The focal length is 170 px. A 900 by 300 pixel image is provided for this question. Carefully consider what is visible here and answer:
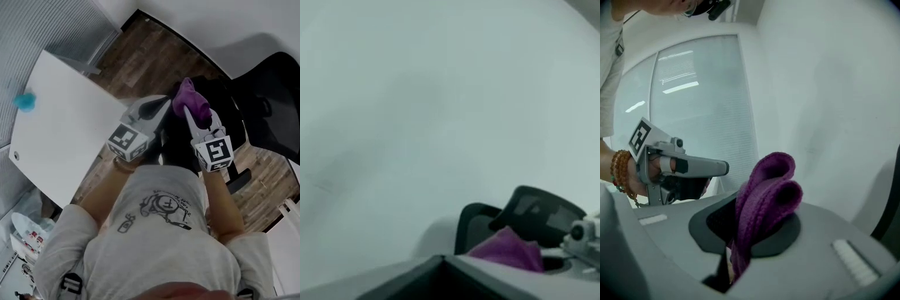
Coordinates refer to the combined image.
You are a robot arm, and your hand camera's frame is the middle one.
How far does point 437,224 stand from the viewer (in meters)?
0.661

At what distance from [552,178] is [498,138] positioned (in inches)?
15.38

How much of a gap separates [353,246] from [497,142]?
768 millimetres

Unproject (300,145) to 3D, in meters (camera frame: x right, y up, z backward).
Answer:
(-0.599, 0.036, -0.553)

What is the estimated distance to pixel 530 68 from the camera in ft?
2.928

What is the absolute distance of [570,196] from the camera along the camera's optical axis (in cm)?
89.1

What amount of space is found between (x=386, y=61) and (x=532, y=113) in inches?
29.11

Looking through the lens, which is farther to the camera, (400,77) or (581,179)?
(581,179)

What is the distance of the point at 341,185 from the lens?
0.582 meters

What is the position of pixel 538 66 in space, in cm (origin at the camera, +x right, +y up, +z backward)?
(51.2, 49.5, -91.6)

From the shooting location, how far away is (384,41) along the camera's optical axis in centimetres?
68.6

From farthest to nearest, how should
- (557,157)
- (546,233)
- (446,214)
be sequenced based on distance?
(557,157)
(446,214)
(546,233)

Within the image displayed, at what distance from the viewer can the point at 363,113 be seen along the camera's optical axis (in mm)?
635

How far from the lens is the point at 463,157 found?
2.375 feet

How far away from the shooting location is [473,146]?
0.742 metres

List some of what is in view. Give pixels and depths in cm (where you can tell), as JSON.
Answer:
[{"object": "chair", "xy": [543, 215], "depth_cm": 55.0}, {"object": "cloth", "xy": [509, 252]}]

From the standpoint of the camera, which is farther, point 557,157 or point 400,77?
point 557,157

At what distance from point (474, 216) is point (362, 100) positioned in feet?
2.122
